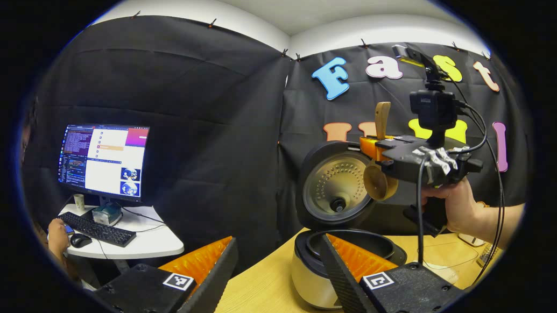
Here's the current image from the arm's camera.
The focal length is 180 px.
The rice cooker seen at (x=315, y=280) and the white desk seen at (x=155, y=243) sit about 0.413 m from each other.
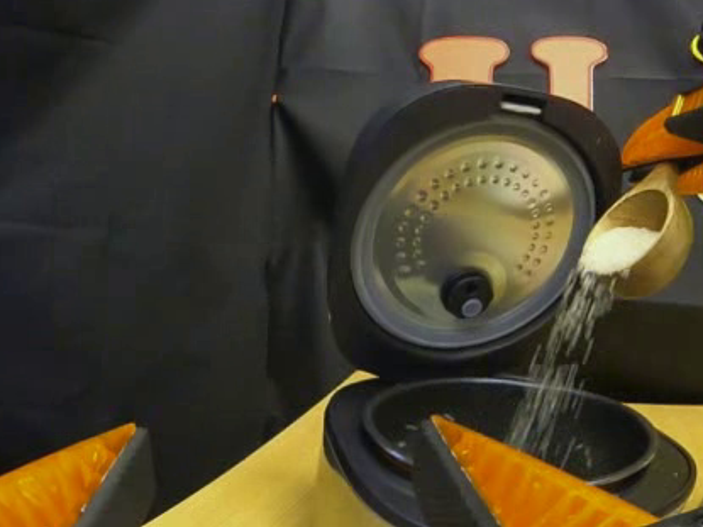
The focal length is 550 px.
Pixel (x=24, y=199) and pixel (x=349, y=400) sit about 0.624 m from each other.
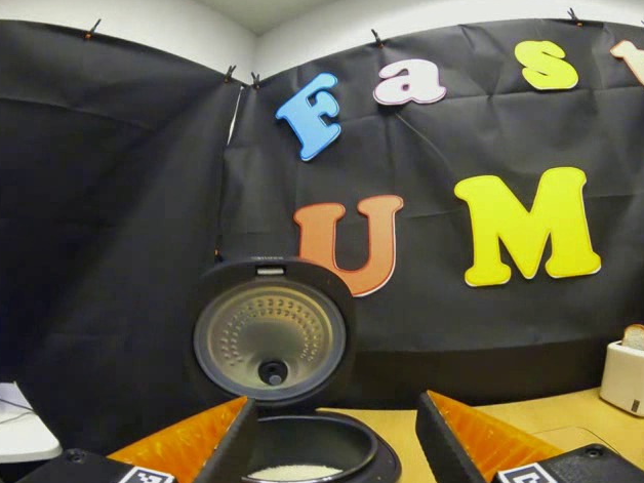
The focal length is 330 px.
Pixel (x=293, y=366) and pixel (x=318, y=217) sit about 0.590 m from each other.
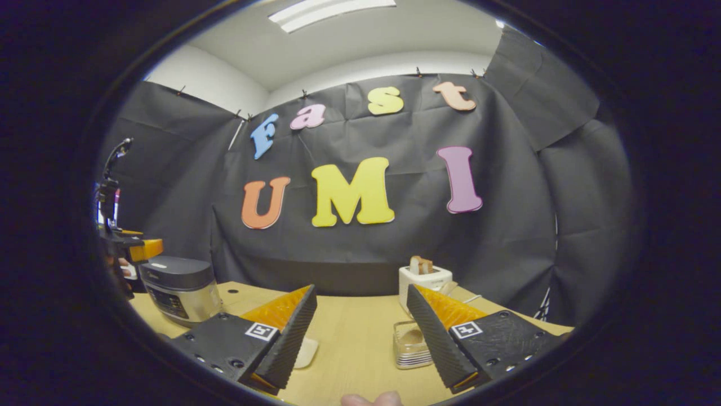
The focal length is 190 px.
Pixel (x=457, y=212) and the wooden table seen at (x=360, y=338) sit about 0.609 m from each other.
